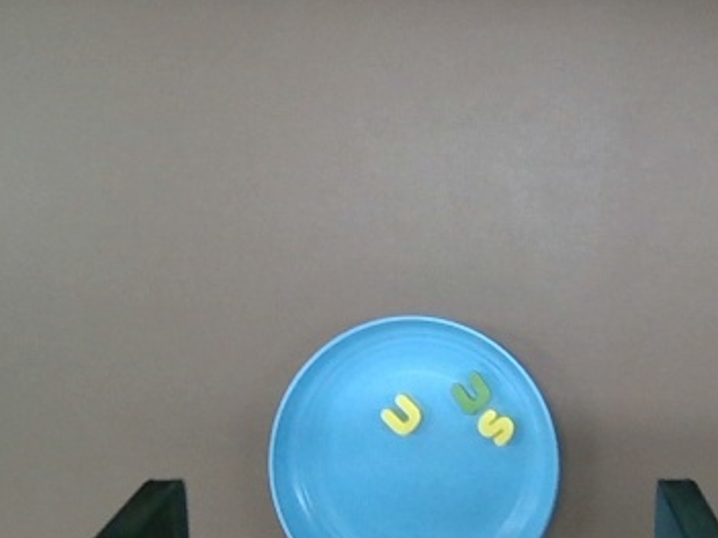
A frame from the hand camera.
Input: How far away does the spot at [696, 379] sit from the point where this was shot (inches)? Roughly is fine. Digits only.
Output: 21
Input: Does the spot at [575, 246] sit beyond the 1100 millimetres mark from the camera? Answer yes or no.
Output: no
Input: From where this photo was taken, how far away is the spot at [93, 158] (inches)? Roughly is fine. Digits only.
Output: 25
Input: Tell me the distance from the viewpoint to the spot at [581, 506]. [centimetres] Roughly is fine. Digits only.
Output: 55
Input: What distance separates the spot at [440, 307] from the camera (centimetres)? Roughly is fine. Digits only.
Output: 57
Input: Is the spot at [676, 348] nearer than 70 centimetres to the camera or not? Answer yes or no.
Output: yes
